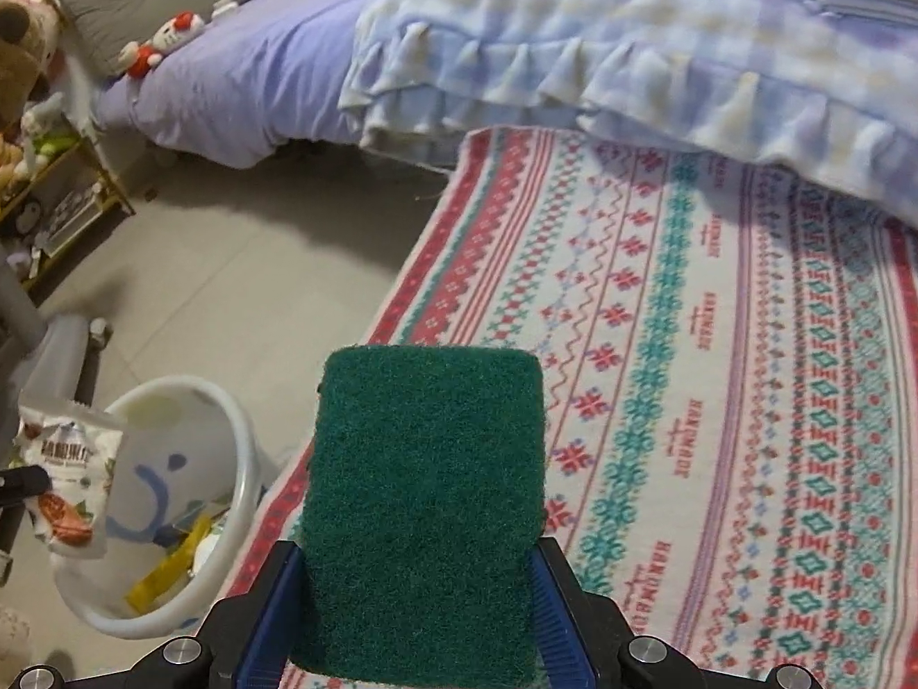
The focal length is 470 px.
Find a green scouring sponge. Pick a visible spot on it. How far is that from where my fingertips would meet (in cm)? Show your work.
Where the fingertips would meet: pixel (413, 538), depth ~ 12.9 cm
Green scouring sponge: pixel (426, 535), depth ~ 10.8 cm
Ahead = object depth - fingertip depth = 10.8 - 12.9 = -2.1 cm
Right of the fingertips ~ 0.3 cm
Down from the fingertips ~ -0.7 cm
Distance = sqrt(ahead**2 + right**2 + down**2) = sqrt((-2.1)**2 + 0.3**2 + (-0.7)**2) = 2.2 cm
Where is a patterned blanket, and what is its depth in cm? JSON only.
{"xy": [762, 396], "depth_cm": 18.9}
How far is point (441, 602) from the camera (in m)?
0.103
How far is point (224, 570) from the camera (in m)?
0.263
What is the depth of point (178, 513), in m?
0.412
